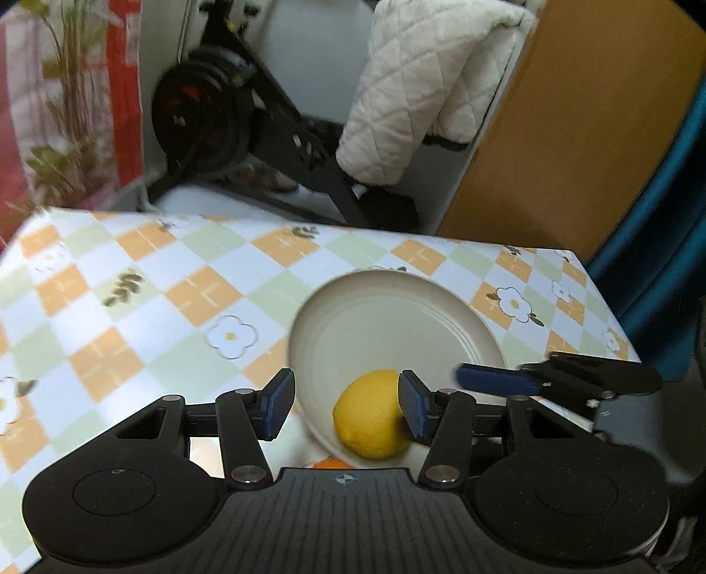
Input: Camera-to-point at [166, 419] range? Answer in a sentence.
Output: The depth at the point at [166, 419] is 0.081 metres.
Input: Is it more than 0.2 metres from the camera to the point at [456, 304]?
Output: Yes
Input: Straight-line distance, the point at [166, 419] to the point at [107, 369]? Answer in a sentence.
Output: Going straight from the point at [166, 419] to the point at [107, 369] covers 0.193 metres.
